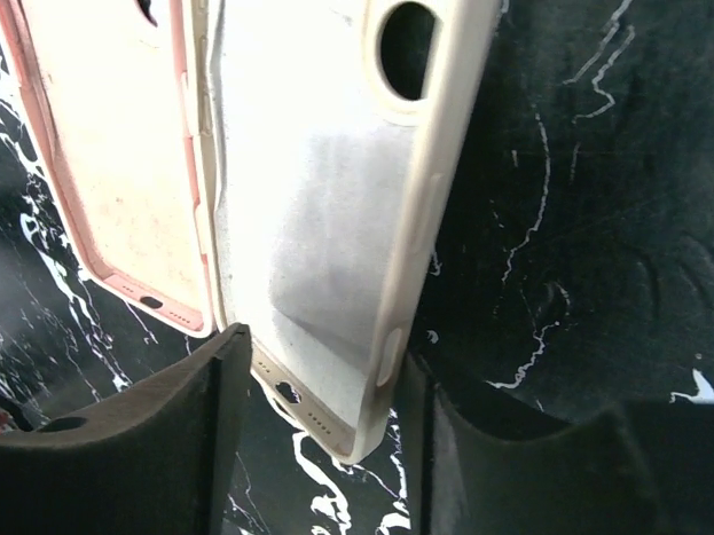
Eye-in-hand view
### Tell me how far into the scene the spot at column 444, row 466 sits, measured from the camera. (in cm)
Approximately 9 cm.

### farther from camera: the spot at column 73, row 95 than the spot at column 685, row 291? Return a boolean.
True

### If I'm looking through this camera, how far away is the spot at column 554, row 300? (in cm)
Approximately 12 cm.

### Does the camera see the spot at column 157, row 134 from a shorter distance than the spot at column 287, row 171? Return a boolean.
False

